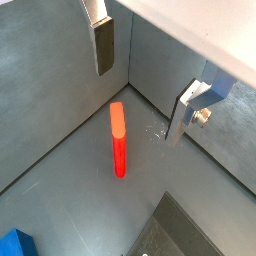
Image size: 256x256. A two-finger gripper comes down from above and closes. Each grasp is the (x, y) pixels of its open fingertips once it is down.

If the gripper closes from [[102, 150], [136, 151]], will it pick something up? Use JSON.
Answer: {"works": true}

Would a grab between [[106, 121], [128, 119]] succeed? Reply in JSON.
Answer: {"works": true}

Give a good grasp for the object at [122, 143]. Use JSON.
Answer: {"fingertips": [[105, 137], [131, 133]]}

